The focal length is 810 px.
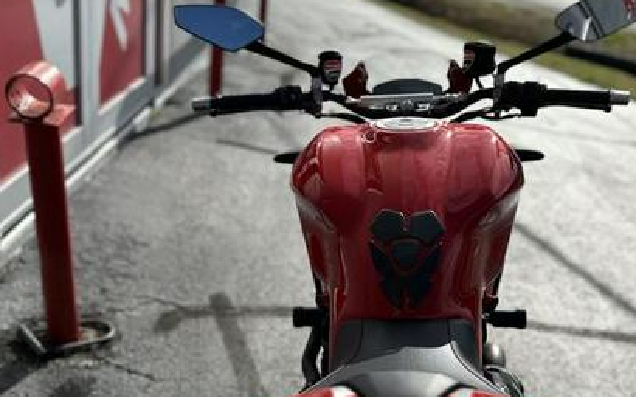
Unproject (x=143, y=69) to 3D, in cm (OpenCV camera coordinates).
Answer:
(-149, -111, 719)

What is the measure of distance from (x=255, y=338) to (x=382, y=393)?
8.04ft

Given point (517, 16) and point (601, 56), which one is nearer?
point (601, 56)

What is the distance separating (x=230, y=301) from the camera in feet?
14.5

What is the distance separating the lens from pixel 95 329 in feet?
13.0

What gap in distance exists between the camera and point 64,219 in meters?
3.58

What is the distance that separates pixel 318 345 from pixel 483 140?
993 millimetres

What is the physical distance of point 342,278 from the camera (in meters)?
2.19

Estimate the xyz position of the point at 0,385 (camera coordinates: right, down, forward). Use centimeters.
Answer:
(-133, 79, 349)

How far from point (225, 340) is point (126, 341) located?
47 centimetres

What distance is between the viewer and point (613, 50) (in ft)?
41.0

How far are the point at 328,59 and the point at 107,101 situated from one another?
408 cm

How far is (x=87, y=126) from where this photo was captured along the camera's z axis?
5780 mm

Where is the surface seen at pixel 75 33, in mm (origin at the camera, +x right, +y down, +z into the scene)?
(-1534, -1044, 5348)

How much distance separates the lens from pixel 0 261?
14.4 ft

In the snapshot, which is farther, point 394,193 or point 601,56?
point 601,56

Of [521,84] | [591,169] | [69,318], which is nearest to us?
[521,84]

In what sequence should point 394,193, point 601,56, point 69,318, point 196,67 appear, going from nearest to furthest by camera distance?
point 394,193, point 69,318, point 196,67, point 601,56

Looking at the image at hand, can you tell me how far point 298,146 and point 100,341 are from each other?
351 centimetres

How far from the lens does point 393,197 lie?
2.10 m

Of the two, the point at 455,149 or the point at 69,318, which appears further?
the point at 69,318

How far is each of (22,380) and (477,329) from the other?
2.19m

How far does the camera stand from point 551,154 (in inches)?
294
